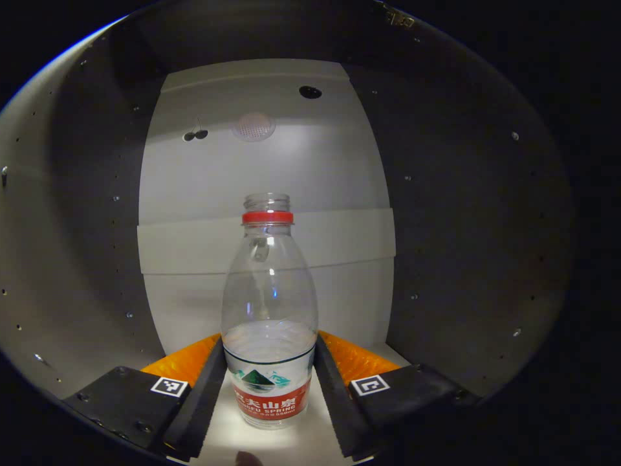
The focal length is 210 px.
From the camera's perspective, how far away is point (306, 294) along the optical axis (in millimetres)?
111

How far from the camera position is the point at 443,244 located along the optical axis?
0.18 m

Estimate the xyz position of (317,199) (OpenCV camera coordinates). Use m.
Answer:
(0.010, -0.048, 0.258)

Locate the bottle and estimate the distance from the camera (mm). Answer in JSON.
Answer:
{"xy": [270, 310], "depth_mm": 98}

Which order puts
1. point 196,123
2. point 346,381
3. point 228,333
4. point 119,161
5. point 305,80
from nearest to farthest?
point 346,381 → point 228,333 → point 119,161 → point 196,123 → point 305,80

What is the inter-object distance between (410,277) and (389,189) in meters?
0.14

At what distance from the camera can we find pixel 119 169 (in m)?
0.16

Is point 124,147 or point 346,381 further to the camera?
point 124,147

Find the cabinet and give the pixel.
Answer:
[50, 259]

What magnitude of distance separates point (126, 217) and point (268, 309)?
0.746ft

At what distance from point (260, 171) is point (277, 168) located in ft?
0.07

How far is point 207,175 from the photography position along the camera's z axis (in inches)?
8.89

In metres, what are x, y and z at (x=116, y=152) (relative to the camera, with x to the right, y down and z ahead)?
(-0.224, -0.116, 0.147)

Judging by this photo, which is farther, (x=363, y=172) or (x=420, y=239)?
(x=363, y=172)

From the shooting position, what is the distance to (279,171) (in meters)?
0.25

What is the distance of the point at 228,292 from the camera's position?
10.5 cm

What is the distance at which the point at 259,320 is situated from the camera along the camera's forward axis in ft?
0.32

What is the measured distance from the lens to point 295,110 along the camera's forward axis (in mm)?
257

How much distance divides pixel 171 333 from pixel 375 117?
0.47 meters
